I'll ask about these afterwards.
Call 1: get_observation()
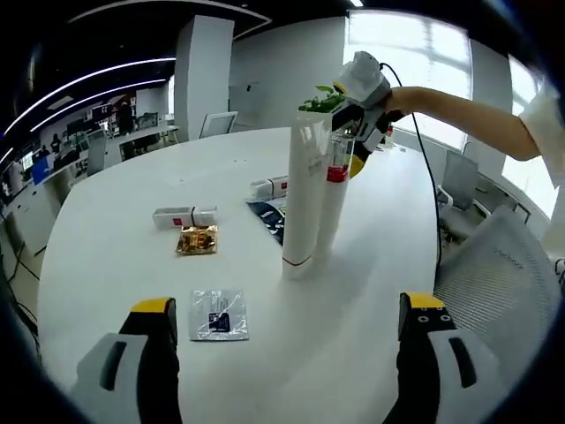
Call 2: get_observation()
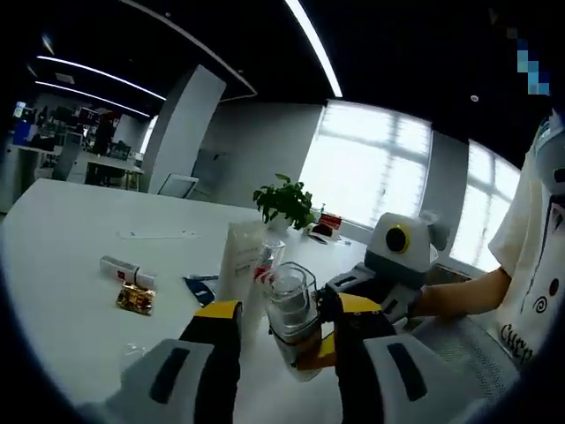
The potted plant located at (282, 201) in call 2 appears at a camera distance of 103 centimeters.
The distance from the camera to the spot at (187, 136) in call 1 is 226 centimeters.
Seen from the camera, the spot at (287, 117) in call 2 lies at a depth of 276 centimeters.
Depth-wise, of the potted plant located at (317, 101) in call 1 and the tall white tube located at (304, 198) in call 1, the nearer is the tall white tube.
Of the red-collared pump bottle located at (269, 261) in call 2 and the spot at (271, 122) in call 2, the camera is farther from the spot at (271, 122) in call 2.
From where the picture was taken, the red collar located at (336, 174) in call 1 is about 19 centimeters away.
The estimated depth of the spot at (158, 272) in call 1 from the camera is 20 centimeters.
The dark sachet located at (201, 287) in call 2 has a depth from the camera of 32 centimeters.
